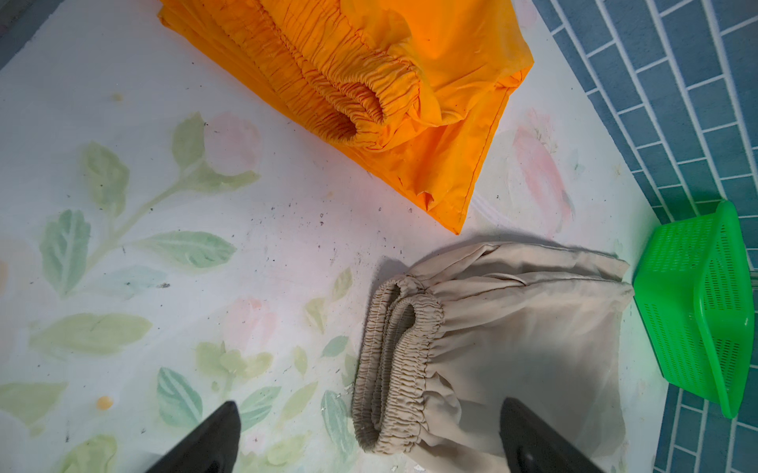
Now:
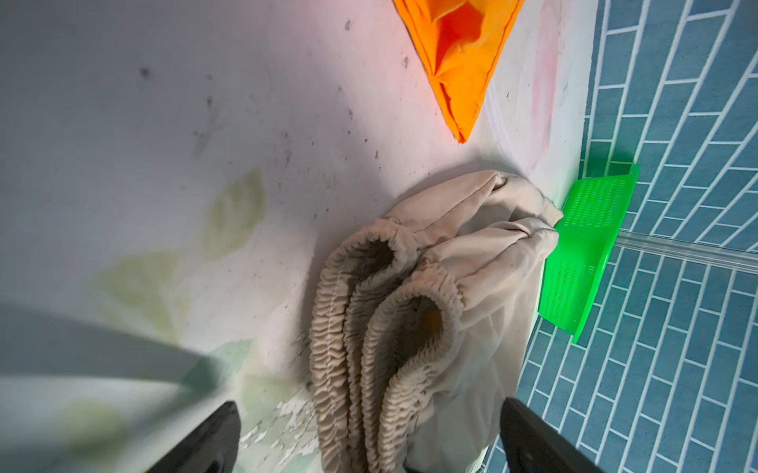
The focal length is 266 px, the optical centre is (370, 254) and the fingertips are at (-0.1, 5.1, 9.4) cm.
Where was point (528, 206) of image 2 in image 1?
[541, 261]
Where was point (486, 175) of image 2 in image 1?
[477, 246]
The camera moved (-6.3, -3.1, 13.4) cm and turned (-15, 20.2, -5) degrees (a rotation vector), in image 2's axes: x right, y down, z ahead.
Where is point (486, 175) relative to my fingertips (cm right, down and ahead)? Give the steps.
In image 1: (477, 246)
Lens distortion: small
Without the rotation = (477, 246) rotated by (15, -20.2, 5) degrees = (383, 182)
Disparity in x = 383 - 486 = -103 px
Pixels from centre = 383 - 370 = 13 px
Depth = (focal length * move right - pixels from centre * move ahead) / disparity = (266 * (-6.3) - 13 * 13.4) / (-103) = (-1675.8 - 174.2) / (-103) = -1850 / (-103) = 18.0 cm
Right of the camera: about 7.9 cm
Down from the camera: about -5.0 cm
Offset = (right, down, depth) - fingertips = (7.9, -5.0, 18.0) - (-0.1, 5.1, 9.4) = (8.0, -10.1, 8.6) cm
Between the fingers? no
